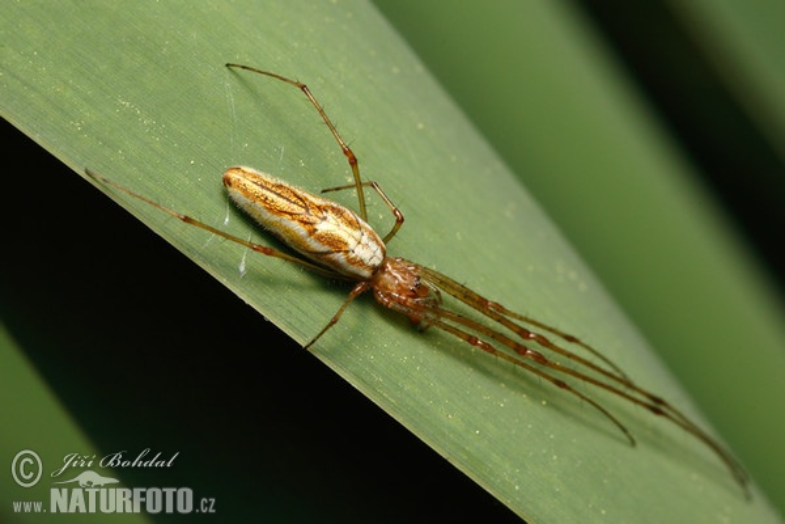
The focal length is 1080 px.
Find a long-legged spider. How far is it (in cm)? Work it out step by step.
Location: (416, 283)
Opposite edges: (87, 173), (746, 477)
Size in the image = sqrt((746 - 87)^2 + (477 - 173)^2) = 726 px
True size ≈ 2.9 cm
Depth = focal length * true size / size in the image = 1080 * 2.9 / 726 = 4.3 cm
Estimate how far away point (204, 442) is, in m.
0.039
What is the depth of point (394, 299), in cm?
4.3
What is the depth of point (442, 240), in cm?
4.4
